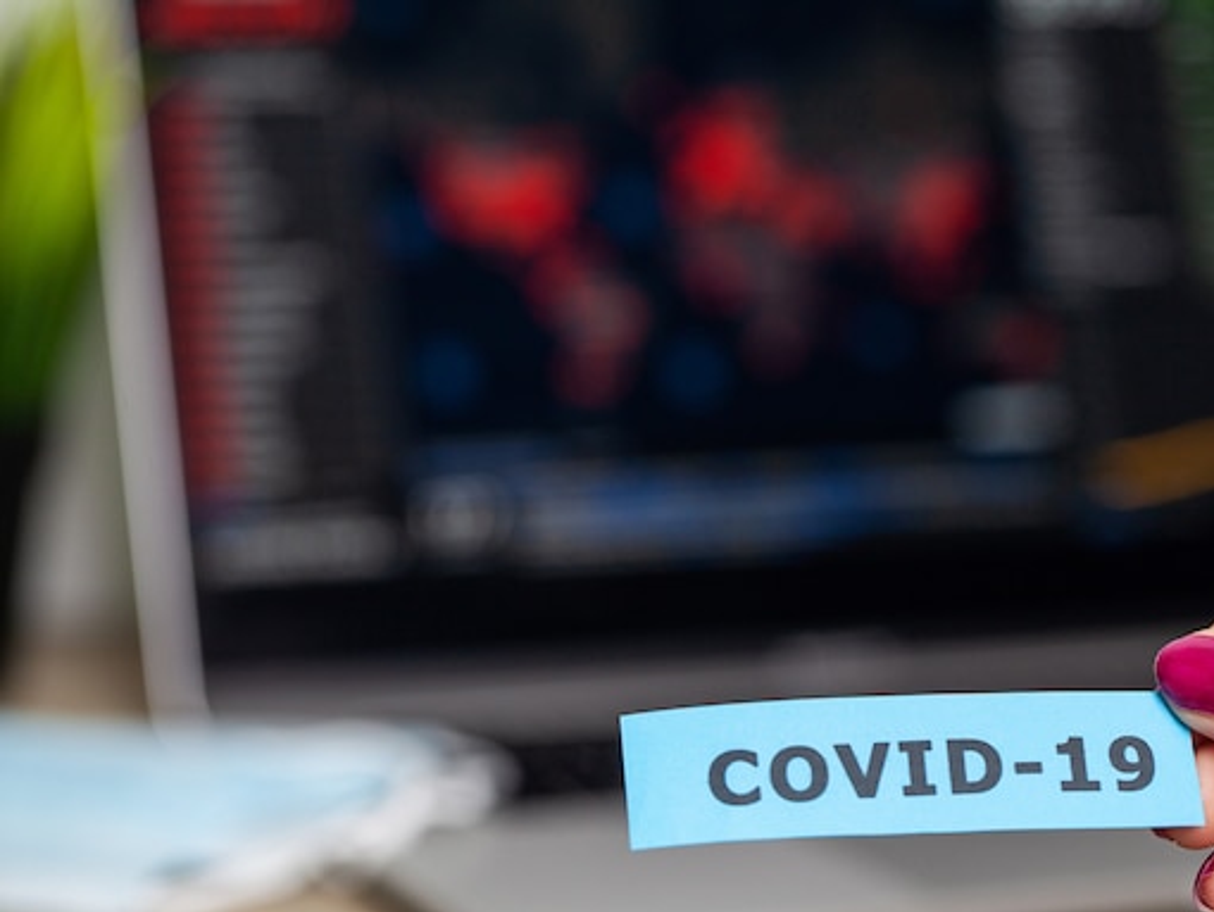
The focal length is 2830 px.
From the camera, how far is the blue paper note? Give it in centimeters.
36.9
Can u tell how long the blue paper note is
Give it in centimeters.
7.4
